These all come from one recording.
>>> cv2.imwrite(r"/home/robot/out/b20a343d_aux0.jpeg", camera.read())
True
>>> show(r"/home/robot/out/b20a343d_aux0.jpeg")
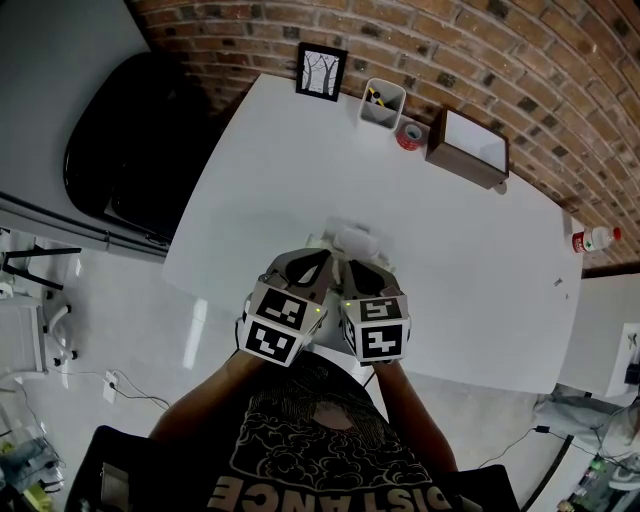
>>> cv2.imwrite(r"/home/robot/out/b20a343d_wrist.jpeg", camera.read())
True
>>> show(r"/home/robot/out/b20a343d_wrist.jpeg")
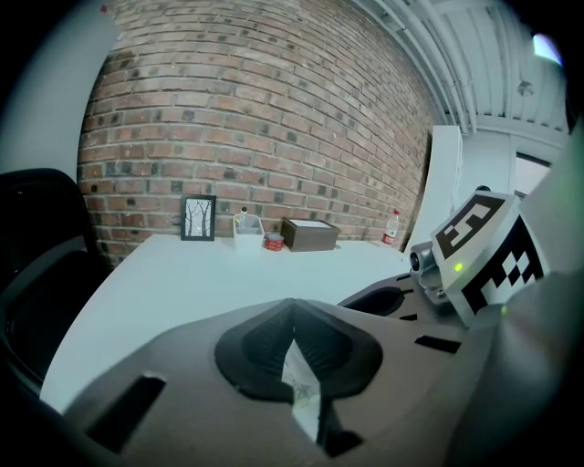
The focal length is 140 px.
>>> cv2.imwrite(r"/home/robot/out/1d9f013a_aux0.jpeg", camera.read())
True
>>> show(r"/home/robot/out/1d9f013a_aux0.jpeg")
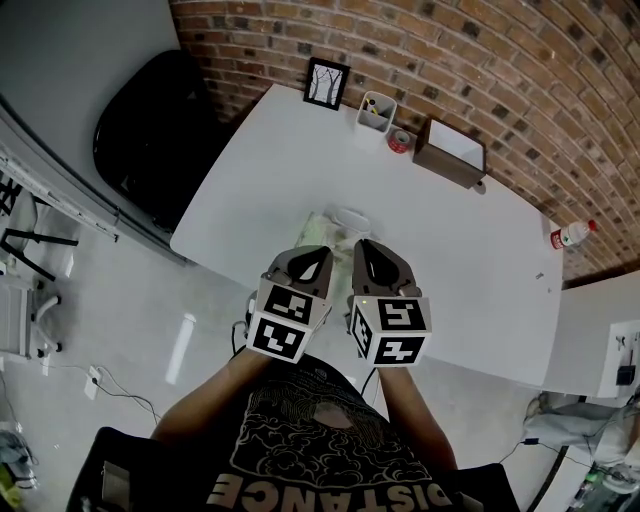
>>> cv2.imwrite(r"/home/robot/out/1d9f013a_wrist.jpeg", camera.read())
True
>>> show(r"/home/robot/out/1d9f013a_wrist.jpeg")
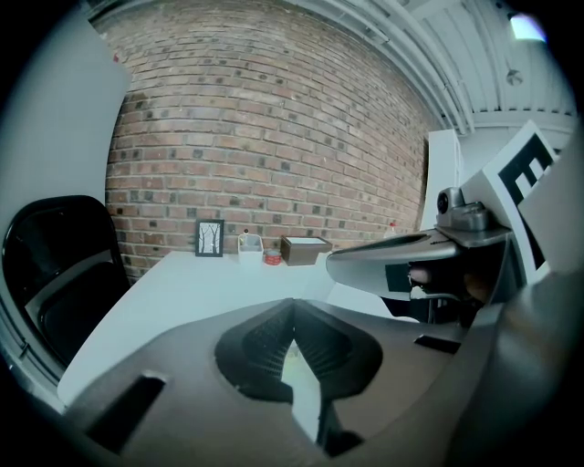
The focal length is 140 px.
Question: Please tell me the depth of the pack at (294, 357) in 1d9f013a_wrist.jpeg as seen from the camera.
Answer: 0.151 m

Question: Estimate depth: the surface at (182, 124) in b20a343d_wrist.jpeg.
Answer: 0.293 m

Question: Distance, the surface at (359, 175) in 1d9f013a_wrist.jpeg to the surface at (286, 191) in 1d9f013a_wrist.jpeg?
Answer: 0.445 m

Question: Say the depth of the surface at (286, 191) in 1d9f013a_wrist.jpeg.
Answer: 0.595 m

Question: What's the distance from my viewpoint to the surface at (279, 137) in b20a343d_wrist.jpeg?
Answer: 0.436 m

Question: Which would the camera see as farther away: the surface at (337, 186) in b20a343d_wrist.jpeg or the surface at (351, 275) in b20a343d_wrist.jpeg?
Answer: The surface at (337, 186) in b20a343d_wrist.jpeg

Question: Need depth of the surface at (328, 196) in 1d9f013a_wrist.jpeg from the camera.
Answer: 0.669 m

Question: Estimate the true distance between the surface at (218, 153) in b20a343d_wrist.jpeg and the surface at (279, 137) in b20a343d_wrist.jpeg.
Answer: 0.219 m

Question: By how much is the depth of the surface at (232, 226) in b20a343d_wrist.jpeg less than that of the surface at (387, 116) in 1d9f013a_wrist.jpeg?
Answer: 0.205 m

